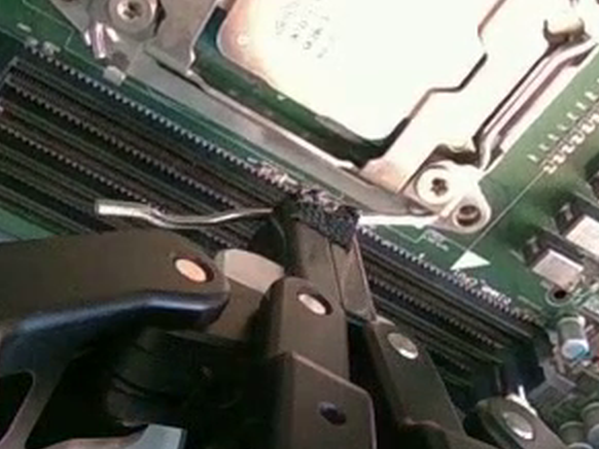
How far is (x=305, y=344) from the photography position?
10.9 centimetres

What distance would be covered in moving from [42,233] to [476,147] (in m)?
0.099

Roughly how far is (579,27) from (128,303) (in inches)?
3.92

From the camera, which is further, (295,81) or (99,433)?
(295,81)

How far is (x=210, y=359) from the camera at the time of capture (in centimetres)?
10.9

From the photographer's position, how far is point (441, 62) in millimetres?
153

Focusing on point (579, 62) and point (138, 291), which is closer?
point (138, 291)

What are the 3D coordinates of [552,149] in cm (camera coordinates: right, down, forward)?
(5.1, -1.5, 17.1)

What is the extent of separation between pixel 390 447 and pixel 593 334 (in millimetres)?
108

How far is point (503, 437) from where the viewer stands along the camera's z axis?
4.50 inches

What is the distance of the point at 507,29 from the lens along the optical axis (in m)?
0.150

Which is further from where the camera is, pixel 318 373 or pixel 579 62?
pixel 579 62

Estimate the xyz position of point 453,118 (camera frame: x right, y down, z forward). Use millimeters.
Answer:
(29, -20, 161)

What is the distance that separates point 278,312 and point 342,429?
0.028m

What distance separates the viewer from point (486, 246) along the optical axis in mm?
185

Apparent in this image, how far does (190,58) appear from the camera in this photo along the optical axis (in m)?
0.156

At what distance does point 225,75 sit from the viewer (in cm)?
16.1
